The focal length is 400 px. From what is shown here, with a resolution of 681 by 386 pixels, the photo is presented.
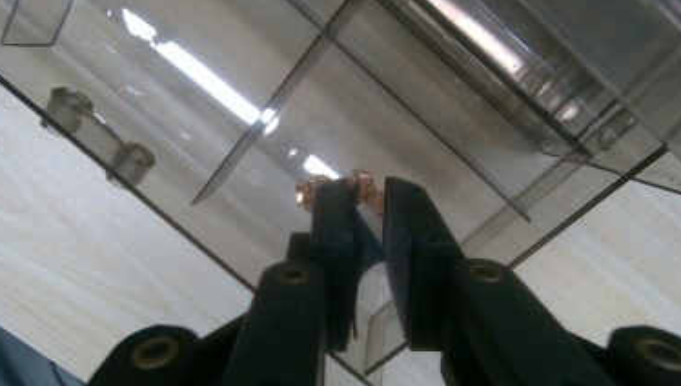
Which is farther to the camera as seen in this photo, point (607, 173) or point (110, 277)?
point (110, 277)

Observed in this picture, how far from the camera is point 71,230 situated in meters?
0.170

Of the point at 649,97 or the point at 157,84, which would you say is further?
the point at 157,84

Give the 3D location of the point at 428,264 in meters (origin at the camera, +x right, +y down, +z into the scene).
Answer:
(0.017, 0.013, 0.075)

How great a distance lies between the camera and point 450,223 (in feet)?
0.539

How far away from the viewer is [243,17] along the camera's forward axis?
146mm

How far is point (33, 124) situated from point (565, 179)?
0.199 metres

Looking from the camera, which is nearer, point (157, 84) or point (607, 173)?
point (607, 173)

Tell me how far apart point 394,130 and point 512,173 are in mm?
50

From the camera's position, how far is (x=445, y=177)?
159 millimetres

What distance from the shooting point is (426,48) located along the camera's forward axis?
0.147 meters

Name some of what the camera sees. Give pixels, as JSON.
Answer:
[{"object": "small coppery trinket", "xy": [363, 184]}]

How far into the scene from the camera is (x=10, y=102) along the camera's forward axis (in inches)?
6.19

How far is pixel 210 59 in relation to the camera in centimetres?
15.1

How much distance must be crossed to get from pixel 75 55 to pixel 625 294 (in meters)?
0.247

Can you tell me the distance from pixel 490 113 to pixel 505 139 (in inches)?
0.46

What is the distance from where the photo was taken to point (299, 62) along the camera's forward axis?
0.150m

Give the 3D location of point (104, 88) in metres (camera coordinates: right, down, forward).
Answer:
(-0.095, -0.042, 0.154)
